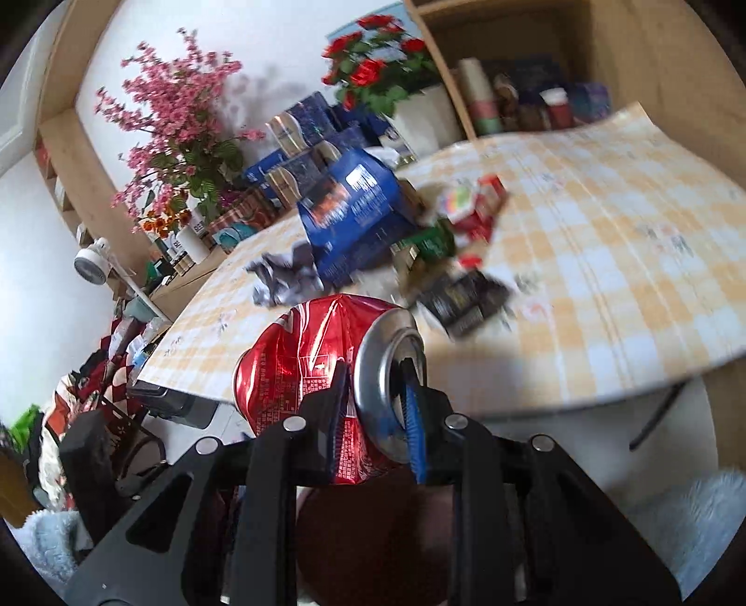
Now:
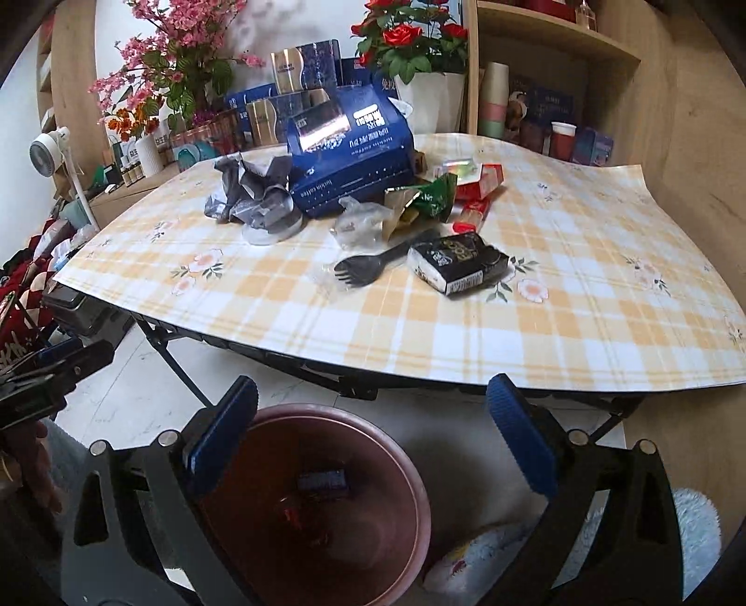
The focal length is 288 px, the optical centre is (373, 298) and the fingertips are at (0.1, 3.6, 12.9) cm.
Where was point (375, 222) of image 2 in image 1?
[386, 286]
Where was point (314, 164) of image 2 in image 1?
[330, 239]
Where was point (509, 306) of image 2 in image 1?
[512, 332]
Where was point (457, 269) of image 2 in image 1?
[458, 317]
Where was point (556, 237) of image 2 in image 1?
[562, 236]
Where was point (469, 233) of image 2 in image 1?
[471, 270]
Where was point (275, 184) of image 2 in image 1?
[303, 267]
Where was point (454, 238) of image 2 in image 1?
[456, 283]
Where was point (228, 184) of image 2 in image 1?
[264, 278]
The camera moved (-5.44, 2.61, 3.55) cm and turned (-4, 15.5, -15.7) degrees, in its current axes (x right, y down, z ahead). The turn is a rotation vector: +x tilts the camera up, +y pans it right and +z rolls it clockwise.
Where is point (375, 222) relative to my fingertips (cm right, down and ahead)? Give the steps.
Match in image 1: (386, 286)
Lens distortion: small
Corrected for the turn = (386, 286) rotated by (4, -15.5, 15.7) degrees = (314, 259)
Shift in x = 314 − 375 = -61 px
Pixels from centre = 314 − 373 = -59 px
Depth = (focal length × move right − pixels from centre × move ahead) / shift = (288 × (-5.44) − (-59) × 3.55) / (-61) = (-1566.72 − (-209.45)) / (-61) = -1357.27 / (-61) = 22.3 cm
Right of the camera ≈ 0.1 cm
Down from the camera ≈ -6.1 cm
Offset = (right, down, depth) − fingertips = (0.1, -6.1, 22.3) − (0.1, 3.6, 12.9) = (0.0, -9.7, 9.4) cm
Is that point where the fingertips would close? no
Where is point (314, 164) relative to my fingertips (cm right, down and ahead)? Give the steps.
Match in image 1: (330, 239)
Lens distortion: too large to triangulate
Estimated depth ≈ 29.5 cm
Right of the camera ≈ -6.7 cm
Down from the camera ≈ -15.2 cm
Offset = (right, down, depth) − fingertips = (-6.7, -15.2, 29.5) − (0.1, 3.6, 12.9) = (-6.8, -18.8, 16.6) cm
Is that point where the fingertips would close? no
